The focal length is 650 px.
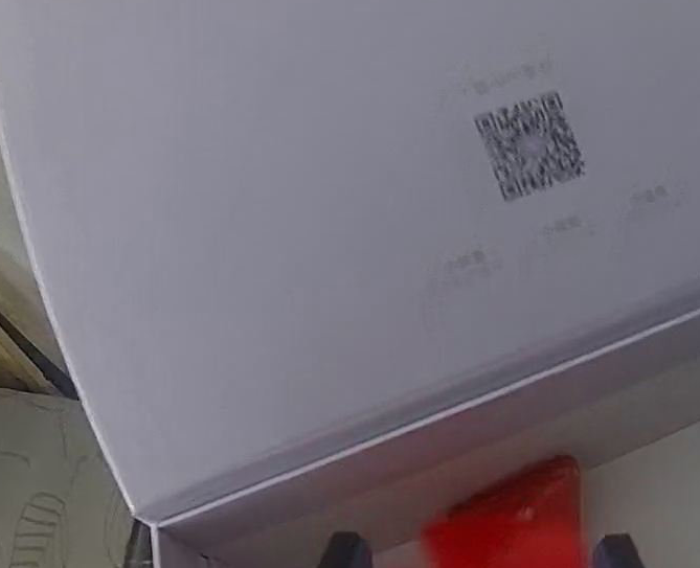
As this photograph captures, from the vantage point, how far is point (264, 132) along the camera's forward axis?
0.131 meters

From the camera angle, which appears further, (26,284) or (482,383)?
(26,284)

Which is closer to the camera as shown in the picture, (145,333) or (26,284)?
(145,333)

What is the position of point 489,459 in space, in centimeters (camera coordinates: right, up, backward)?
(3.3, -4.2, -14.6)

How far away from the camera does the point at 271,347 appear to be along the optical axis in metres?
0.132

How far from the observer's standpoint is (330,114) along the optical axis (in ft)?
0.424

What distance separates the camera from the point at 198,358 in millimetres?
133

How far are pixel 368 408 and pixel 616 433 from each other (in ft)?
0.228

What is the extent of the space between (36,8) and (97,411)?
99 mm

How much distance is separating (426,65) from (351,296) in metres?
0.050

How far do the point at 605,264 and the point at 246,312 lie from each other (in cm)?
7.4

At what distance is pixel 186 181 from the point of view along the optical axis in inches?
5.23

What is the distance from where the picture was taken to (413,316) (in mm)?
129

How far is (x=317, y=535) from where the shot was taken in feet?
0.504

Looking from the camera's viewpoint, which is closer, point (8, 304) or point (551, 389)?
point (551, 389)

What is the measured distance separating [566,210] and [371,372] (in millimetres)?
52

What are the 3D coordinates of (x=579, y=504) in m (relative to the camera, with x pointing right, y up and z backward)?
(0.055, -0.054, -0.144)

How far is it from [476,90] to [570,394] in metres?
0.069

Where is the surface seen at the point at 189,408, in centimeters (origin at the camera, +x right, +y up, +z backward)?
(-3.5, -2.6, -13.4)

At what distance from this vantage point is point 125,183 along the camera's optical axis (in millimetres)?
134

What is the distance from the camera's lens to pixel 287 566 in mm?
163
